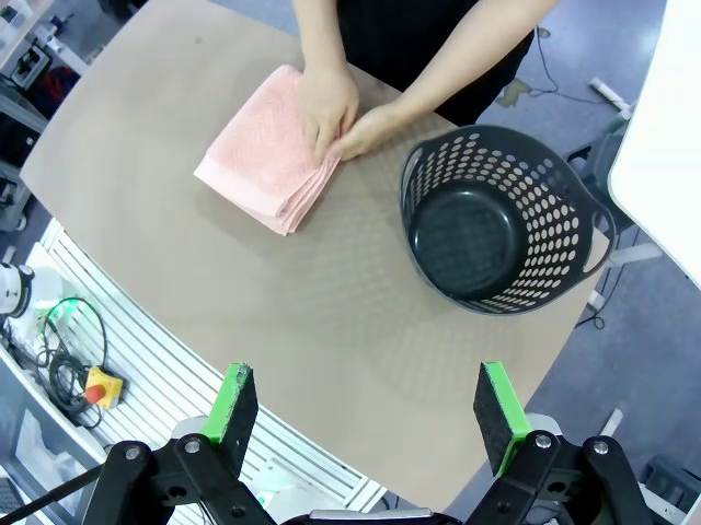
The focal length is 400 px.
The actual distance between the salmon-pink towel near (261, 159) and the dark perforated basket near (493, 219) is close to 41 centimeters.
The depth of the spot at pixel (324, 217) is 67 centimeters.
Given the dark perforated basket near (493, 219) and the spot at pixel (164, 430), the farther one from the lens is the spot at pixel (164, 430).
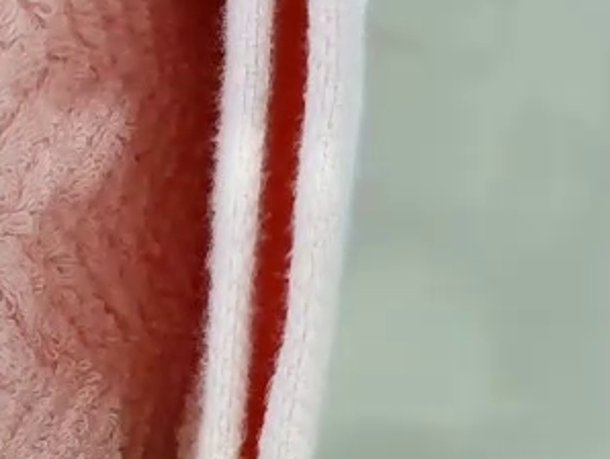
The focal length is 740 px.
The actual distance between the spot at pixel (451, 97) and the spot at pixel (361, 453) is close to 27 centimeters.
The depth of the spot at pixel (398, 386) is 53 centimeters.
